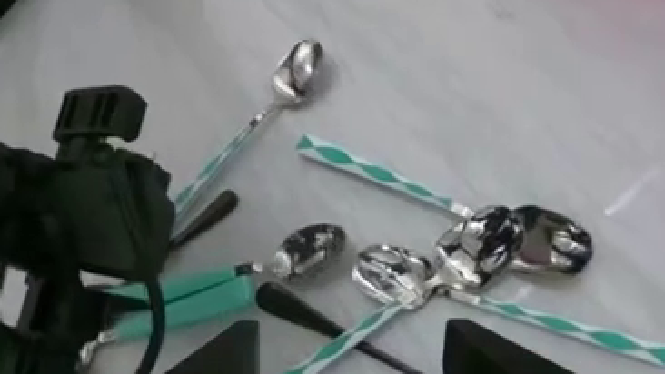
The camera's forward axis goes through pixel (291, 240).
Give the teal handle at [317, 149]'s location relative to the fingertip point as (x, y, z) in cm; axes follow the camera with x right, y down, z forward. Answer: (0.6, -8.2, 29.9)
